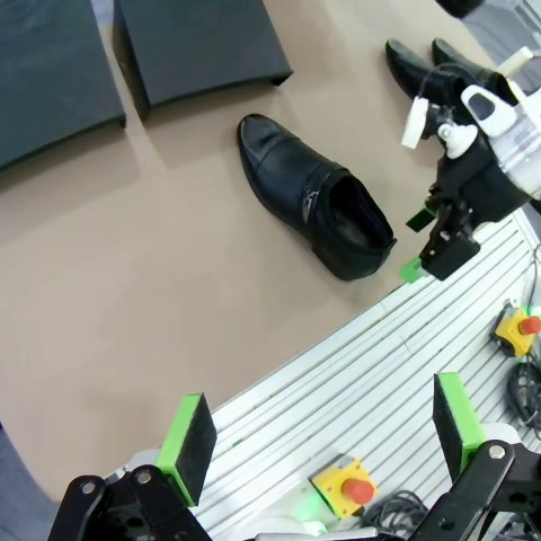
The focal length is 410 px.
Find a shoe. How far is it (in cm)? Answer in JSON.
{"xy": [315, 197], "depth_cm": 48.4}
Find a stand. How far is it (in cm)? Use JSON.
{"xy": [34, 83], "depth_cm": 36.5}
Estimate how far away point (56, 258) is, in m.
0.418
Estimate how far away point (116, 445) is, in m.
0.397
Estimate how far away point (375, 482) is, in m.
0.650
